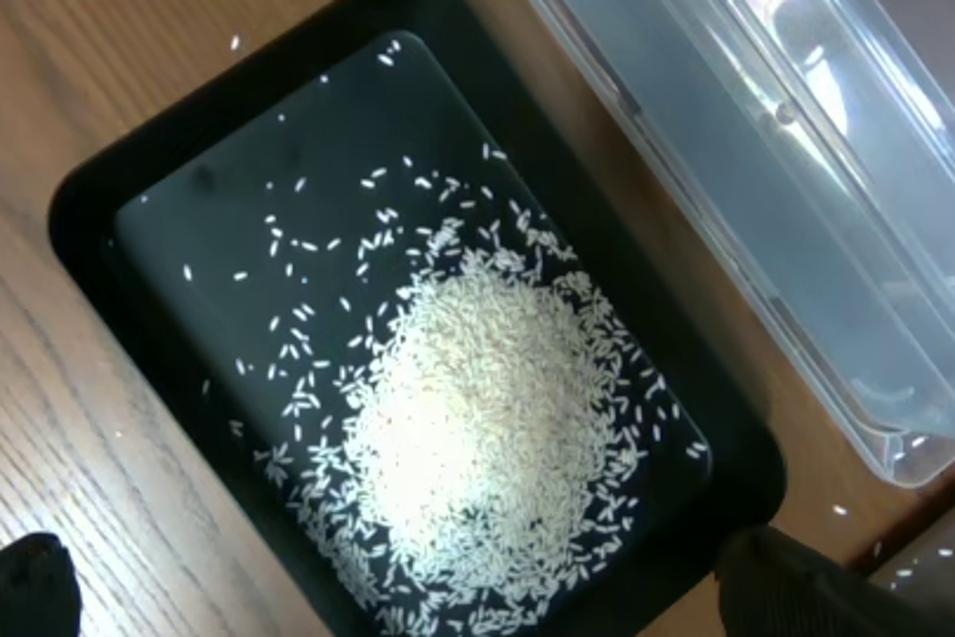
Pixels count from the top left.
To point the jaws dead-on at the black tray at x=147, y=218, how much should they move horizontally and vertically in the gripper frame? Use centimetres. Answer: Left: 10.3 centimeters; down: 3.7 centimeters
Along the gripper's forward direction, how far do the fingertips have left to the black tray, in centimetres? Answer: 23.1 centimeters
